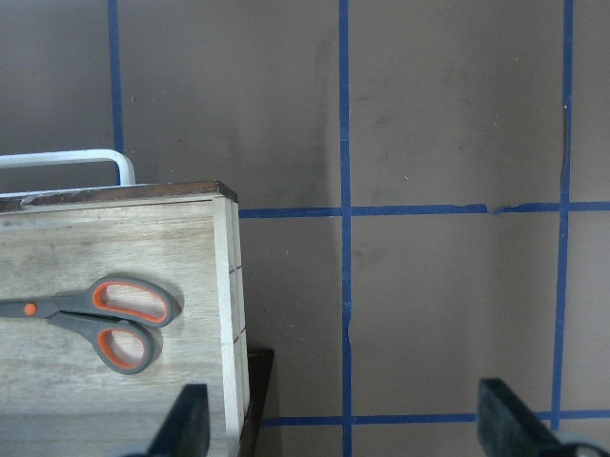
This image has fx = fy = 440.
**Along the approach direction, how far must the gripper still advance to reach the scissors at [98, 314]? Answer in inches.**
~8.0 inches

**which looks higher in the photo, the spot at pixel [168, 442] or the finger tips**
the finger tips

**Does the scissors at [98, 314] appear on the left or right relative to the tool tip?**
left

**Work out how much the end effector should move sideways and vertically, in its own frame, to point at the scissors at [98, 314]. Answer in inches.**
7.4 inches left / 1.3 inches down

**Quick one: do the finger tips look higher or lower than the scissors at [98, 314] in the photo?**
lower

